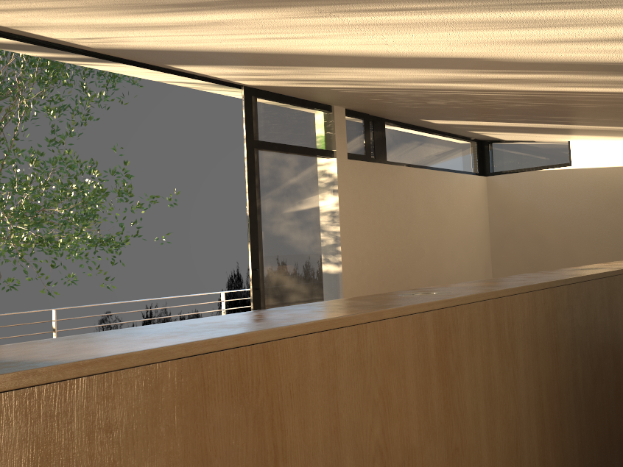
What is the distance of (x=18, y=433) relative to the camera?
0.79 meters

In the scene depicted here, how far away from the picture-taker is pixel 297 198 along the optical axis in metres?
5.69

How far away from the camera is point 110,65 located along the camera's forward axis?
4.89 meters

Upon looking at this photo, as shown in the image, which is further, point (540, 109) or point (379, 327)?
point (540, 109)

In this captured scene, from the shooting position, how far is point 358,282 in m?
6.19

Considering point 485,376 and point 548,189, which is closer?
point 485,376

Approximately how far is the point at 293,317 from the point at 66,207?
686cm

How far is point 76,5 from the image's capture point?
3147 mm

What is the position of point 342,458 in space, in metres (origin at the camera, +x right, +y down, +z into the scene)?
(0.06, 0.42, 1.21)

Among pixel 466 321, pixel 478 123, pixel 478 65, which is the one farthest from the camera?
pixel 478 123

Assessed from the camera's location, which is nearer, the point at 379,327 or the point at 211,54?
the point at 379,327

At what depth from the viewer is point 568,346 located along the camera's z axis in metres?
2.05

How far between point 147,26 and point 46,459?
3.02 m

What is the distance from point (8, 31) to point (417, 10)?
8.38ft

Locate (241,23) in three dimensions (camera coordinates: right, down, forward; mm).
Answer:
(-338, -1031, 3194)

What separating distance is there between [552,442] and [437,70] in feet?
8.60

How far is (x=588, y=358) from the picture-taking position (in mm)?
2172

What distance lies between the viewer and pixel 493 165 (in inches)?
325

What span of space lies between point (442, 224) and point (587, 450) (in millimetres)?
5367

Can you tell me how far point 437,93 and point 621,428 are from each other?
3.05m

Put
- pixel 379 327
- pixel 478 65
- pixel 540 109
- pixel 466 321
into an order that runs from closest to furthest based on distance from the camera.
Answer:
pixel 379 327 → pixel 466 321 → pixel 478 65 → pixel 540 109

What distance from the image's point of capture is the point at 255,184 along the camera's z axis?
5329 millimetres

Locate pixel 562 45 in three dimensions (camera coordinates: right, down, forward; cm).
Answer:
(122, -91, 306)
